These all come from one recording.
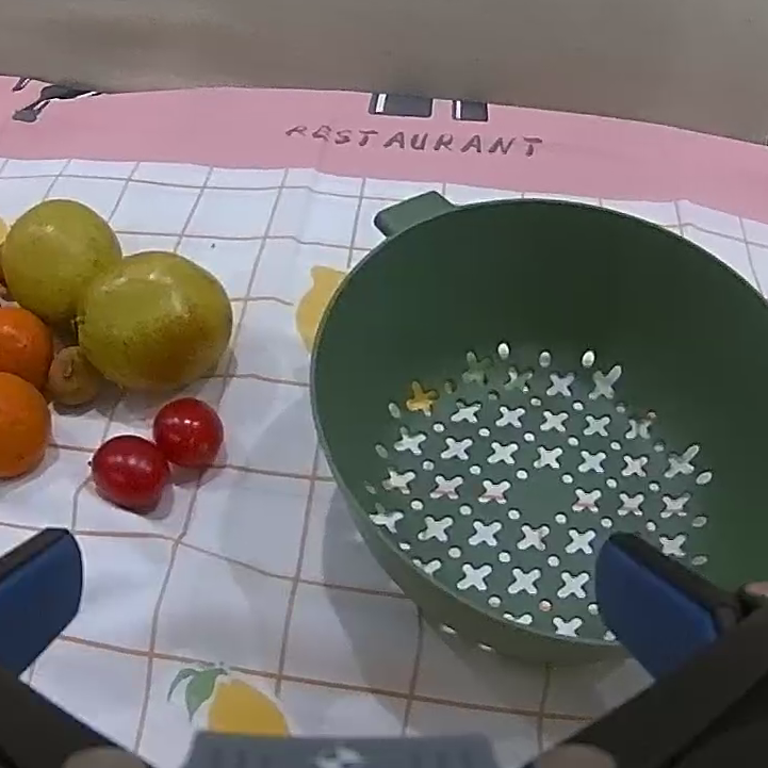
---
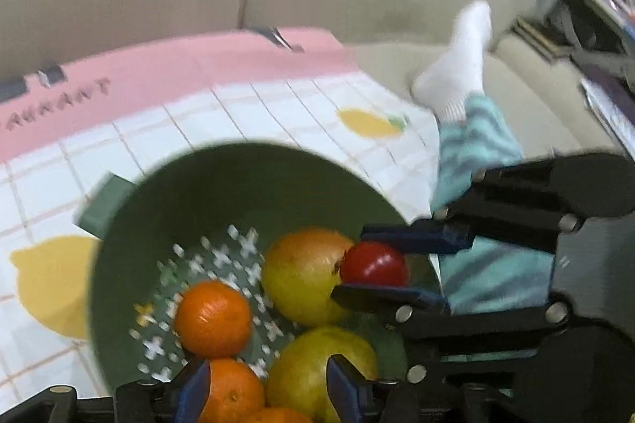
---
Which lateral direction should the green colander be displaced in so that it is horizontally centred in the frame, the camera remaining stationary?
right
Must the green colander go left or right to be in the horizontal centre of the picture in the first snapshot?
left
